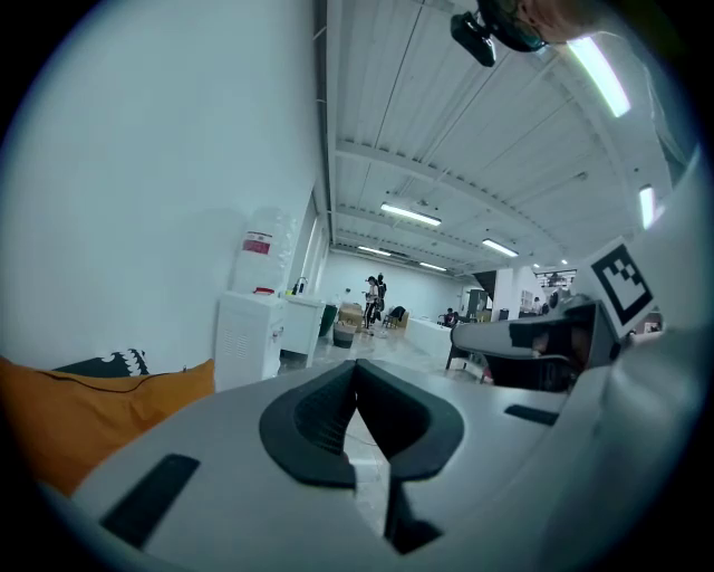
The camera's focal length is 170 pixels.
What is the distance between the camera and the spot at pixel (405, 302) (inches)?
181.8 in
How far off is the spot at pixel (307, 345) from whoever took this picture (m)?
1.734 m
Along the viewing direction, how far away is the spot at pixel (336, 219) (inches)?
167.9 in
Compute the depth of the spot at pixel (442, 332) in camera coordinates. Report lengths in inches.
121.1 in
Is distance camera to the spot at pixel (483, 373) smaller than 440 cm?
yes
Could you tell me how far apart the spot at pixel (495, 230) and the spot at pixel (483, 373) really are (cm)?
307.8 cm
